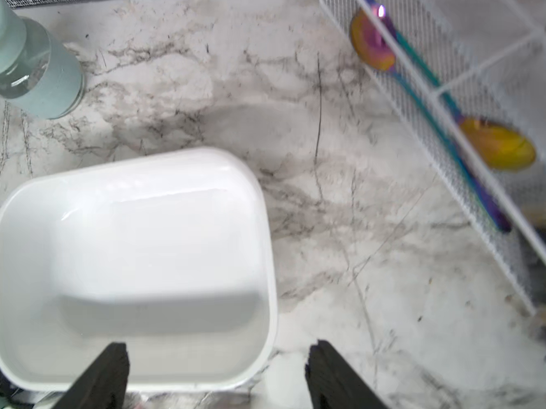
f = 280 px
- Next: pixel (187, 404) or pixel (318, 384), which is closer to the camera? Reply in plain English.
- From the camera's viewpoint, the closer of pixel (187, 404) and pixel (318, 384) is pixel (318, 384).
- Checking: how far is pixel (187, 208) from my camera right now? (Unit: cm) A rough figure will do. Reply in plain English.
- The distance from the camera to pixel (187, 208) is 27 centimeters.
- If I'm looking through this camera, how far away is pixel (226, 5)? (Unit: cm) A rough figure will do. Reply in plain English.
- The image puts pixel (226, 5) at a depth of 30 centimeters.
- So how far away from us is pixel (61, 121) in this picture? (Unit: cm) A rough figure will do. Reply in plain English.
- Along the camera's viewing axis, pixel (61, 121) is 29 centimeters out.
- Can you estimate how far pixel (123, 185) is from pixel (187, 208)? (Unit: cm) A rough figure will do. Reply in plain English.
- Measured in 3D, the distance from pixel (187, 208) to pixel (123, 185) is 7 centimeters.
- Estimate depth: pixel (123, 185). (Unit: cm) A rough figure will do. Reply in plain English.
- From the viewpoint of this photo, pixel (123, 185) is 25 centimeters away.
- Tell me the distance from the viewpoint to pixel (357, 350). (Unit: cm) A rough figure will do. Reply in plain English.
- Pixel (357, 350) is at a depth of 25 centimeters.
